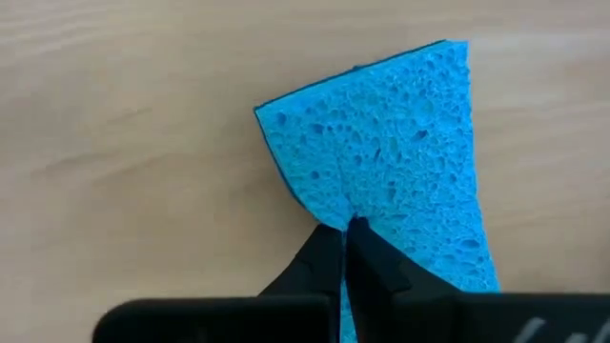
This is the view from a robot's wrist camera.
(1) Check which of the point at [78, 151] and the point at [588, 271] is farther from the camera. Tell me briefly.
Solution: The point at [588, 271] lies farther out.
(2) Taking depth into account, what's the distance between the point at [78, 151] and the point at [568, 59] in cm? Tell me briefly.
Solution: That's roughly 17.5cm.
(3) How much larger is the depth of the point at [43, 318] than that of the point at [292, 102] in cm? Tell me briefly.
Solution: It's 2.1cm farther away.
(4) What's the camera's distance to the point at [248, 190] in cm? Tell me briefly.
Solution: Depth: 11.0cm.
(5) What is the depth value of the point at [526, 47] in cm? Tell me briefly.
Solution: It's 10.9cm away.
